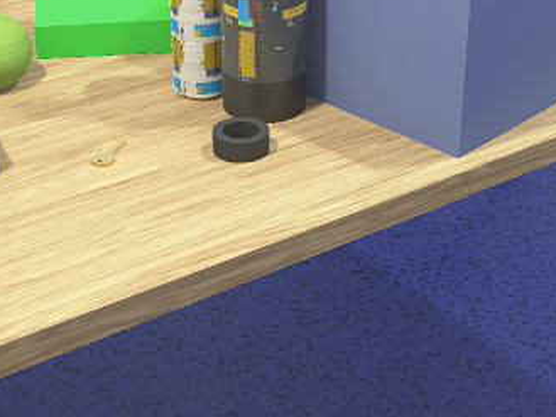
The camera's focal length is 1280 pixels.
- Is the spot at (95, 255) farther from the camera than the can at (196, 22), or is it the other way around?
- the can at (196, 22)
- How far from the can at (196, 22) is the box at (102, 22)?
- 0.150m
- Could you check if the box at (102, 22) is closer to the camera than 2m?
- yes
